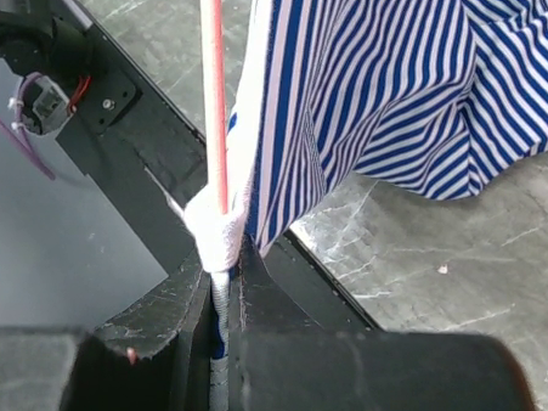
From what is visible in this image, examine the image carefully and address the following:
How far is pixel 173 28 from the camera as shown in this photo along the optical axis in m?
0.508

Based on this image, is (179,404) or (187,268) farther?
(187,268)

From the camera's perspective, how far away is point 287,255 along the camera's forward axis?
45.1cm

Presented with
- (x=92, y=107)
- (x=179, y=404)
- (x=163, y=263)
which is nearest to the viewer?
(x=179, y=404)

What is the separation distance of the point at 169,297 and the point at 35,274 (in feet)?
1.679

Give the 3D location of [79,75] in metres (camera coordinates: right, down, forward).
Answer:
(-0.219, -0.146, 0.519)

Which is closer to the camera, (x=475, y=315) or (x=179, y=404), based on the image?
(x=179, y=404)

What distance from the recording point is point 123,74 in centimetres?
51.2

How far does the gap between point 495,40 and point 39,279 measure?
51.4 centimetres

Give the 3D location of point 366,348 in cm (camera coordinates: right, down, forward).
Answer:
(0.6, 1.0, 3.4)

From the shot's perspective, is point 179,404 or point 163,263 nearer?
point 179,404

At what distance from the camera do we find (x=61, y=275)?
1.714 feet

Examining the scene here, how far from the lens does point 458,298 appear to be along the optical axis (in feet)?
1.338

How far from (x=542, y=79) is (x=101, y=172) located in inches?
16.74

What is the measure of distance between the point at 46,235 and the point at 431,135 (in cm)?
42.4

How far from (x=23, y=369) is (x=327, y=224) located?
1.367 ft

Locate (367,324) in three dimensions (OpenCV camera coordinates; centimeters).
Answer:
(8.1, 10.3, 42.8)

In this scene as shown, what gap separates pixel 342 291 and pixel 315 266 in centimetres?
3.2

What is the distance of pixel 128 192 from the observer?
19.84 inches

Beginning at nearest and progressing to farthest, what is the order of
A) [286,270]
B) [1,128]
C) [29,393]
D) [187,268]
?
[29,393]
[187,268]
[286,270]
[1,128]

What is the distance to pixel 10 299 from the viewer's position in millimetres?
542

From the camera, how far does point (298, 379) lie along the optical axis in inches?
1.27

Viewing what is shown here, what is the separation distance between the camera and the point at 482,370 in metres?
0.033
